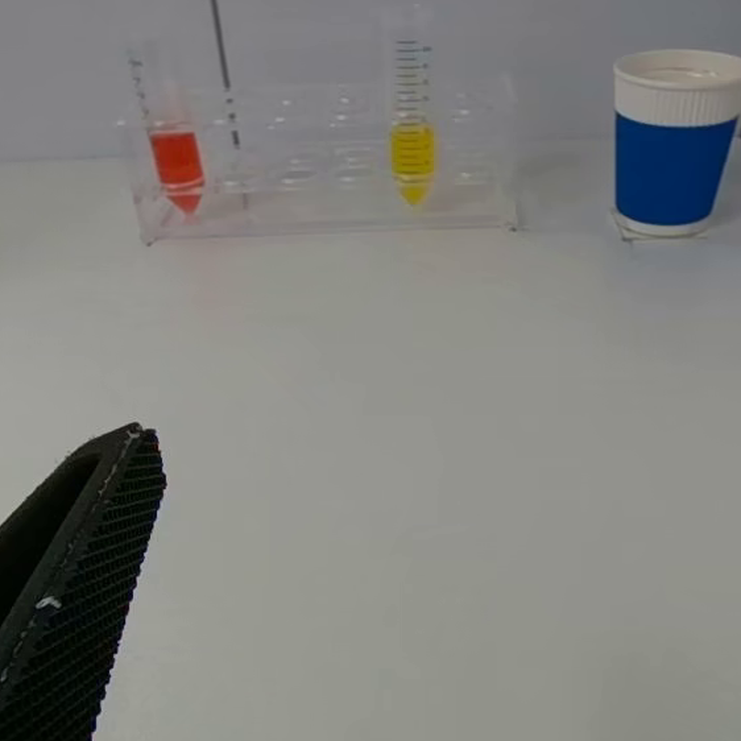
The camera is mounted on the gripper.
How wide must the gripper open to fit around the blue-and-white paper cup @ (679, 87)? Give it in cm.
6.3 centimetres
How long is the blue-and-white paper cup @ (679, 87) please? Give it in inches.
4.2 inches
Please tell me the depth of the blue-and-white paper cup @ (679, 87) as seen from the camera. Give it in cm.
45.4 centimetres
